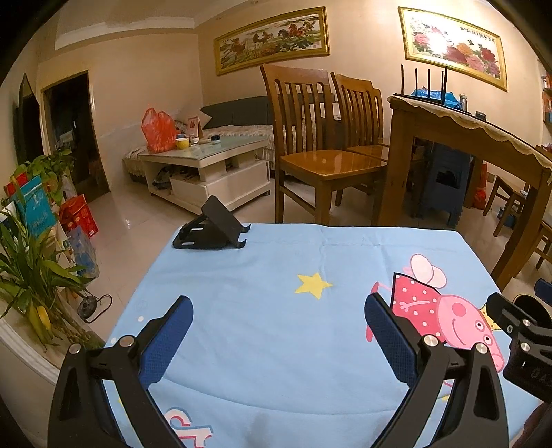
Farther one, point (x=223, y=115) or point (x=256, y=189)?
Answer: Of the two, point (x=223, y=115) and point (x=256, y=189), the farther is point (x=223, y=115).
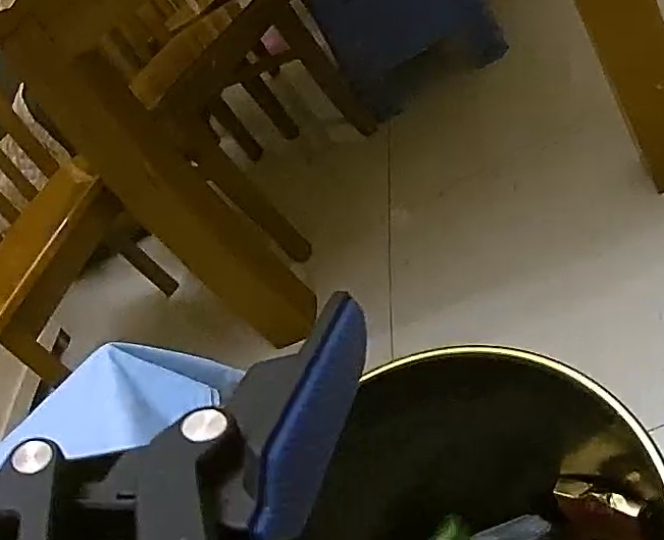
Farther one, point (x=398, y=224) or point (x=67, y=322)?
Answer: Of the two, point (x=398, y=224) and point (x=67, y=322), the farther is point (x=67, y=322).
